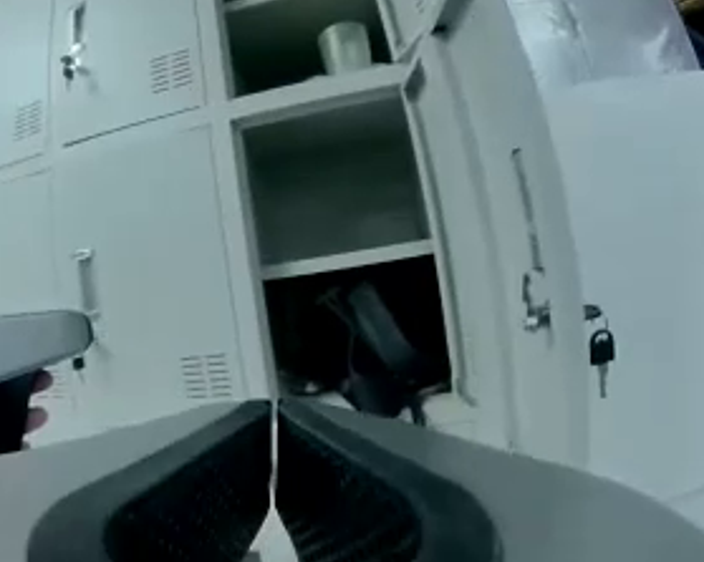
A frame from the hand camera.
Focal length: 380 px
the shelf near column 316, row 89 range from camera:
47.0 cm
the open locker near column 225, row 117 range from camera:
47.0 cm
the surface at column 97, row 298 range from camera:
48.4 cm
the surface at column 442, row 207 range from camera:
47.8 cm
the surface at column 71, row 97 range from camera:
46.2 cm
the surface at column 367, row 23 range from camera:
63.9 cm
